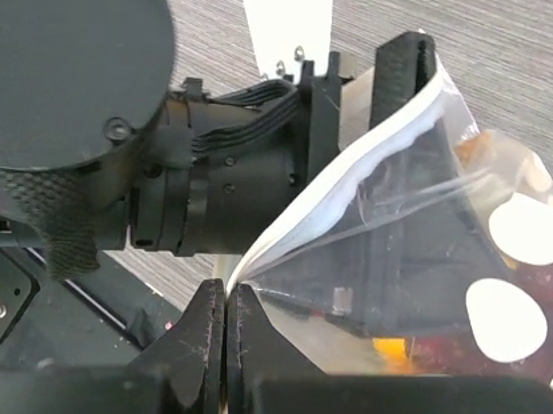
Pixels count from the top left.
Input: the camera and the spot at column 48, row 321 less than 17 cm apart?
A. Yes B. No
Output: B.
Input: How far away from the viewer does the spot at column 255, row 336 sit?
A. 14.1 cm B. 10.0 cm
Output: B.
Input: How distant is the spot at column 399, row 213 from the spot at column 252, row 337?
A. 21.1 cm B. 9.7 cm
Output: B.
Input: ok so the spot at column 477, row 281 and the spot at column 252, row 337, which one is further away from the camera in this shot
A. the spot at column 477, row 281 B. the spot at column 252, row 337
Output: A.
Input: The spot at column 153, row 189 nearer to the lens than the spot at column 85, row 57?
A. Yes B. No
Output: B.
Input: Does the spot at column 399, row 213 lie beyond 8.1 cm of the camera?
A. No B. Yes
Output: B.
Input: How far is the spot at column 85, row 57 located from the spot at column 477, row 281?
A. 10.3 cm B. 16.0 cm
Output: B.
